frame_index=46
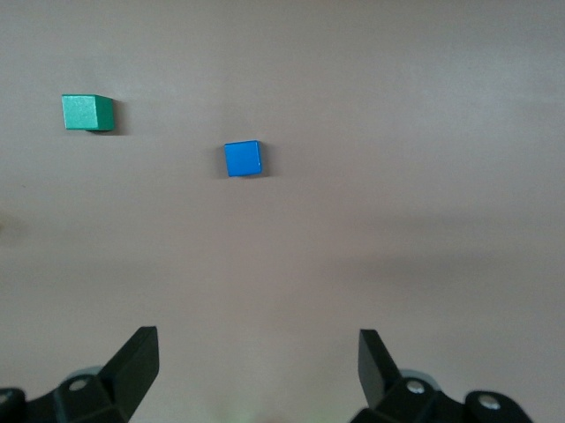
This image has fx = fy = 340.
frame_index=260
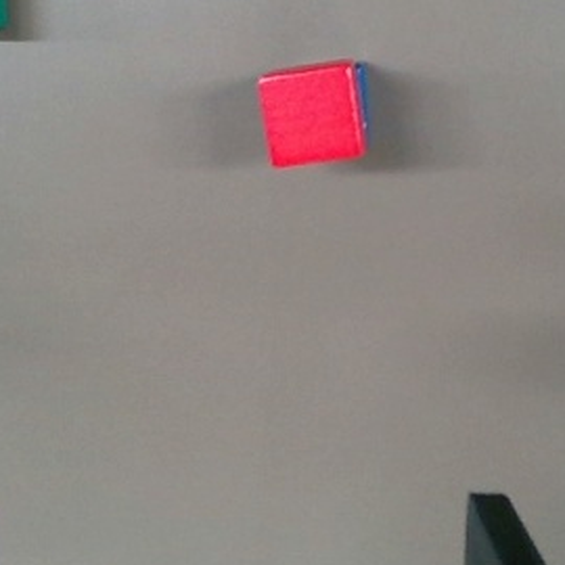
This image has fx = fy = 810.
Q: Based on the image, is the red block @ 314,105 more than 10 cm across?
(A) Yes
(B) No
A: B
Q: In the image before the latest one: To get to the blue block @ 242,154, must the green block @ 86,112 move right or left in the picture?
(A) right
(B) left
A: A
